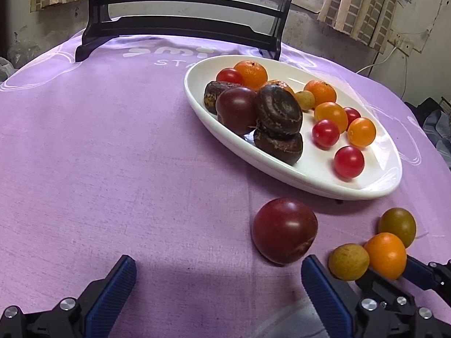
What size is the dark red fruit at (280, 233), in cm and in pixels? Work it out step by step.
Actual span ≈ 3.8 cm
Edge pixels: (265, 257), (301, 203)
Apparent span = sqrt((301 - 265)^2 + (257 - 203)^2) = 65 px
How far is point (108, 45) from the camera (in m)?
0.324
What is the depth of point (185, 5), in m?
0.695
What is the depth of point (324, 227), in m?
0.158
